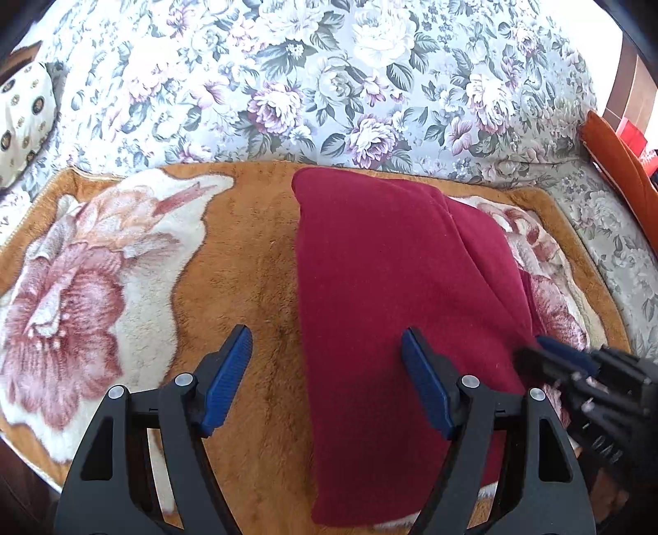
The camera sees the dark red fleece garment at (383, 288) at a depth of 5.4 inches.
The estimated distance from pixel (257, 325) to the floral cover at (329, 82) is 13.2 inches.
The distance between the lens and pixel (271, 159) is 14.1 inches.
